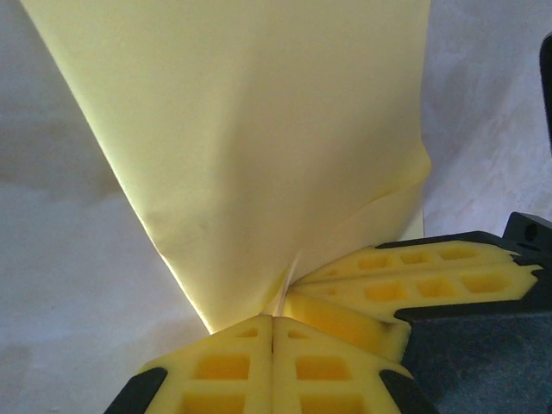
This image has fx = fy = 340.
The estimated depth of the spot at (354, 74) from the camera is 9 cm.
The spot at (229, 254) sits 8 cm from the camera.
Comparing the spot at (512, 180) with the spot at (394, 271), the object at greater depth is the spot at (512, 180).
